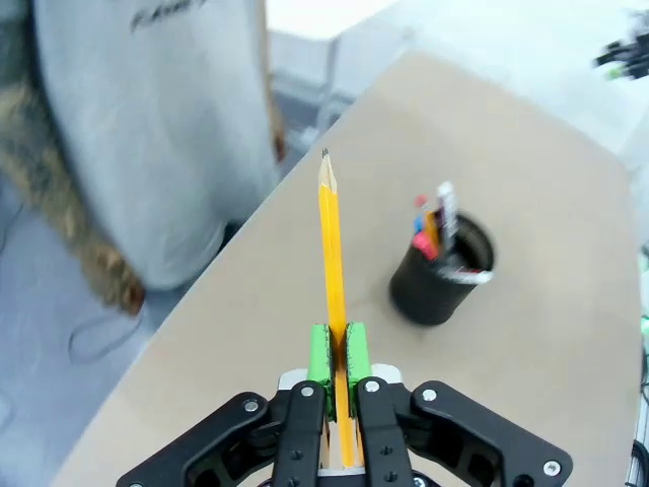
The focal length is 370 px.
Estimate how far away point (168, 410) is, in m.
0.305
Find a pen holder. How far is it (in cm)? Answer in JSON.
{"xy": [427, 294], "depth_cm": 33.8}
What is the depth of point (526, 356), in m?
0.370
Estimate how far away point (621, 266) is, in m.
0.464
